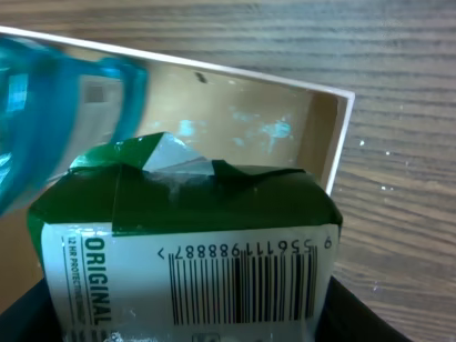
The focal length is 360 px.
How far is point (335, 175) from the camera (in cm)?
24.4
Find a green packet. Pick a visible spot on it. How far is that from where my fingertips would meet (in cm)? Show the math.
Where the fingertips would meet: at (186, 273), depth ≈ 9.5 cm
Green packet: at (186, 241), depth ≈ 6.2 cm
Ahead = object depth − fingertip depth = 6.2 − 9.5 = -3.3 cm
Right of the fingertips ≈ 0.0 cm
Down from the fingertips ≈ -1.8 cm
Total distance = √(ahead² + right² + down²) = √((-3.3)² + 0.0² + (-1.8)²) = 3.8 cm
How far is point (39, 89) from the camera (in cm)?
14.0
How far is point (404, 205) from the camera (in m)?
0.238
